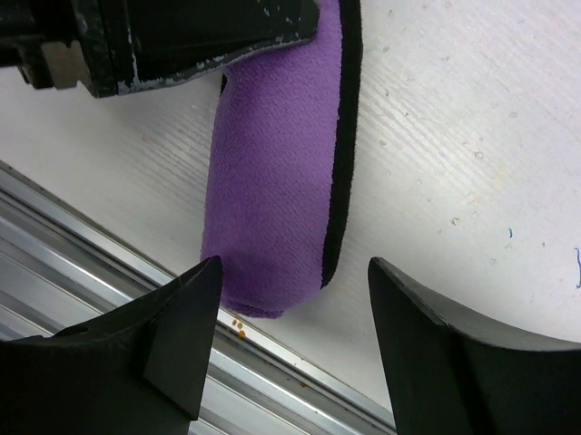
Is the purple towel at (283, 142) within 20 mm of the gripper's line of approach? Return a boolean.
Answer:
False
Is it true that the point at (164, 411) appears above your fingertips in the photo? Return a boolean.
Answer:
False
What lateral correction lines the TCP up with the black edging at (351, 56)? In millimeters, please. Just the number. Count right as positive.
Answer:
23
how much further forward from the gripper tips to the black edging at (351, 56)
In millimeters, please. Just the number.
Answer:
61
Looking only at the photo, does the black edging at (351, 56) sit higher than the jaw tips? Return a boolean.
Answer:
True
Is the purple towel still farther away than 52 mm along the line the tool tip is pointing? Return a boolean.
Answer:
False
